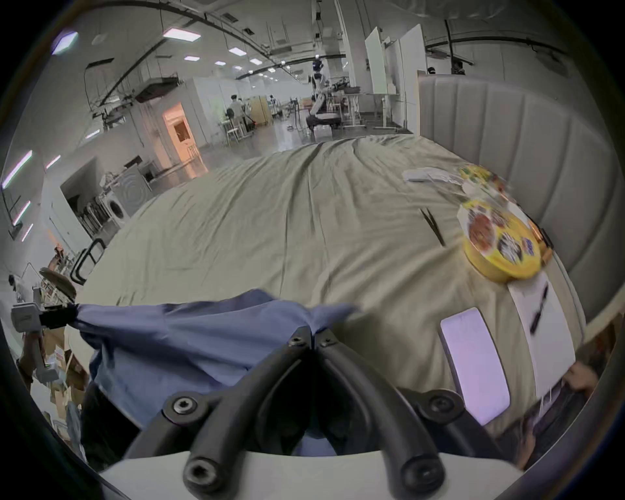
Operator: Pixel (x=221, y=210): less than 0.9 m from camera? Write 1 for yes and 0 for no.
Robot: 1
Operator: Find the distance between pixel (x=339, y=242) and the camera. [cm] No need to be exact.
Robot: 34 cm
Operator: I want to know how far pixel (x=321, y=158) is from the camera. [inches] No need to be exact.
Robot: 27 in
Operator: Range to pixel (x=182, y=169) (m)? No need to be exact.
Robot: 4.35 m
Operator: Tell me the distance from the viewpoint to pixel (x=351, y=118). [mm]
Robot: 3387 mm
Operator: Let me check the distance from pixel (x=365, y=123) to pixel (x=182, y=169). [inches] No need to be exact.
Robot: 206 in
